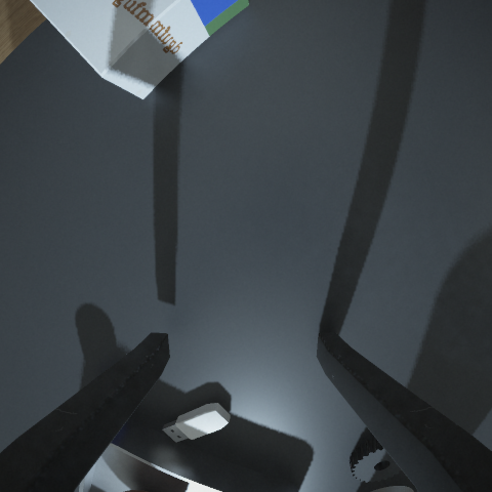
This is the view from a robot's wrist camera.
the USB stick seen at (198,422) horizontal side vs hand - Left
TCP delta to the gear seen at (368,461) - Right 69 mm / down 78 mm / back 5 mm
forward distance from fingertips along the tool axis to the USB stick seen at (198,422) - 6 mm
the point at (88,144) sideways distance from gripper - Left 71 mm
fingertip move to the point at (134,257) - Left 48 mm / up 38 mm / forward 9 mm
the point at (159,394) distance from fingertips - 61 mm
